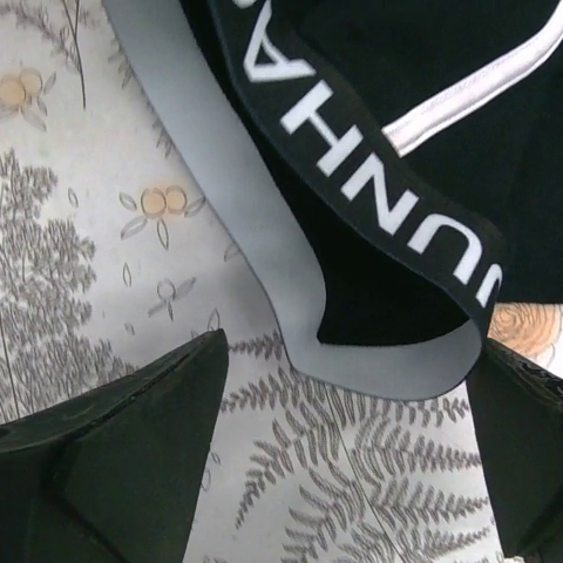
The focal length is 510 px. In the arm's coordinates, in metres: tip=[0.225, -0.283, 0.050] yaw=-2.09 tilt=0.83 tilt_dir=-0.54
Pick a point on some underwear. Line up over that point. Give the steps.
Underwear: pixel (441, 149)
Spot straight below the gripper: (344, 340)
Gap right in the image ≈ 0.029 m
Gap up in the image ≈ 0.060 m
Image right, in the arm's axes = (cos(yaw), sin(yaw)) = (cos(-2.09), sin(-2.09)) = (-0.496, -0.868)
Image up, in the arm's axes = (-sin(yaw), cos(yaw)) = (0.868, -0.496)
Move = gap right × image right + gap up × image up = 0.029 × (-0.496, -0.868) + 0.060 × (0.868, -0.496) = (0.038, -0.055) m
Goal = tip + move = (0.225, -0.283) + (0.038, -0.055) = (0.263, -0.338) m
Distance to move = √(0.038² + (-0.055)²) = 0.067 m
Lined up before the move (within 0.02 m)? 0.067 ≥ 0.02, so no
